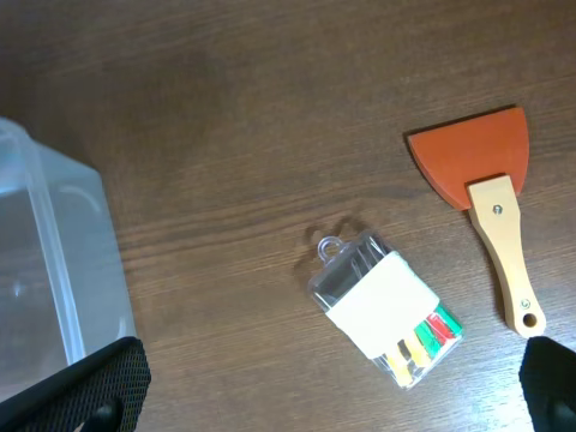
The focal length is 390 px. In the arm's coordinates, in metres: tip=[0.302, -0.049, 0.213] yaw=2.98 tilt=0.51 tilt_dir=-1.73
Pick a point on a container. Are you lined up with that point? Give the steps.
Container: at (40, 310)
Where the gripper would land: (331, 283)
Gap right in the image ≈ -0.244 m
Gap up in the image ≈ -0.027 m
Image right, in the arm's axes = (cos(yaw), sin(yaw)) = (cos(2.98), sin(2.98)) = (-0.987, 0.161)
Image up, in the arm's axes = (-sin(yaw), cos(yaw)) = (-0.161, -0.987)
Move = gap right * image right + gap up * image up = -0.244 * (-0.987, 0.161) + (-0.027) * (-0.161, -0.987) = (0.245, -0.013) m
Target = tip + move = (0.302, -0.049) + (0.245, -0.013) = (0.547, -0.062) m
Distance to move = sqrt(0.245^2 + (-0.013)^2) = 0.245 m
Lined up (within 0.02 m)? 0.245 >= 0.02, so no
